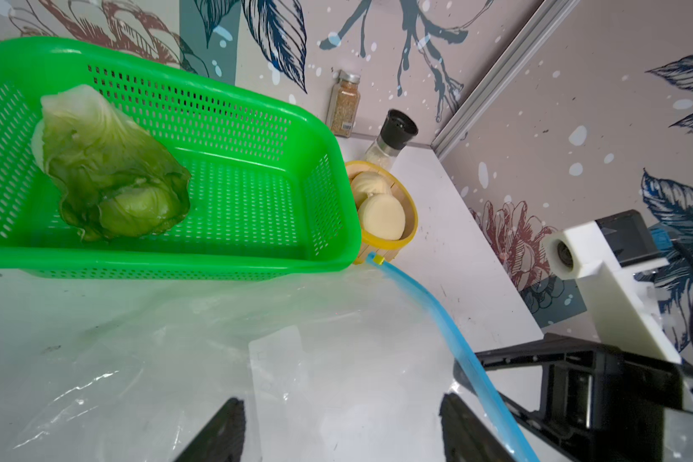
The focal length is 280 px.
Which side edge, right or left, could the cabbage reach only after the longer sideways trip?
=> Right.
If the robot kept only the right half of the image, would the cabbage still be visible?
=> No.
